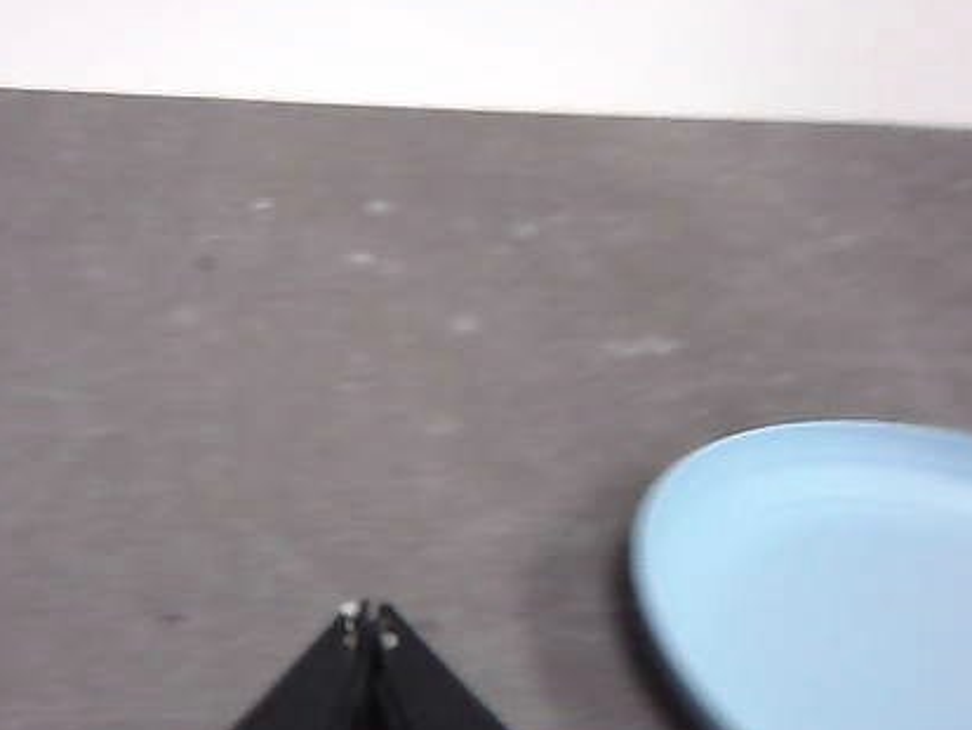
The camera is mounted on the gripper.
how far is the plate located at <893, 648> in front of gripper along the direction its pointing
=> Ignoring sideways offset, the plate located at <893, 648> is ahead of the fingertips along the gripper's pointing direction by 6.1 in.
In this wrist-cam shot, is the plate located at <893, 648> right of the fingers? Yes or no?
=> yes
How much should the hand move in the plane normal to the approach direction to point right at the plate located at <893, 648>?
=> The sideways and vertical offset from the gripper's axis to the plate located at <893, 648> is 6.0 in to the right and 3.8 in down.
